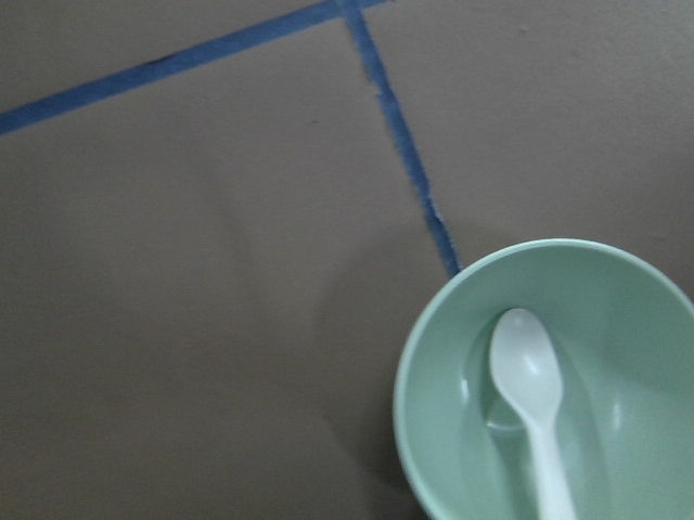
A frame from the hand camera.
What depth does the camera see pixel (257,124) at? (in cm)
Answer:
24.9cm.
Estimate the camera's range to pixel (371,434). (in cm)
Answer:
24.8cm.
For this image, is pixel (164,352) less than 40cm away from the camera?
Answer:
Yes.
What is the depth value of pixel (242,236)? (in cm)
Answer:
24.8cm.
Are the camera and pixel (104,431) separated by more than 50cm?
Answer:
No.
How far does pixel (648,244) lie from the point of view of this shot? (in cm)
Answer:
26.1cm.
